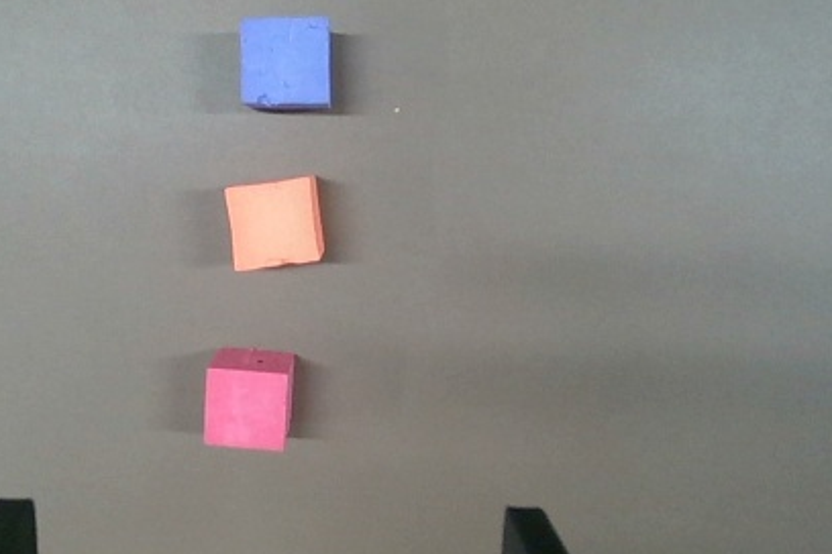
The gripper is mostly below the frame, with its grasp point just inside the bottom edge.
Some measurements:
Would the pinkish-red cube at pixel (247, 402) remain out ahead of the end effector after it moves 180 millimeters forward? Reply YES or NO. YES
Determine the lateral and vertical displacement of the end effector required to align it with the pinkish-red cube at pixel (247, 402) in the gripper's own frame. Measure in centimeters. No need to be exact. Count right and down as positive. -4, 8
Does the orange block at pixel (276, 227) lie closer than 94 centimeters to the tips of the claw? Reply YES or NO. YES
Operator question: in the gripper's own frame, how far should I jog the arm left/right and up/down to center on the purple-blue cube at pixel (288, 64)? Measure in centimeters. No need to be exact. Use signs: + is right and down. -1, -16
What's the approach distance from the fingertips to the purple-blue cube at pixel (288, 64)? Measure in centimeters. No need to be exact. 40
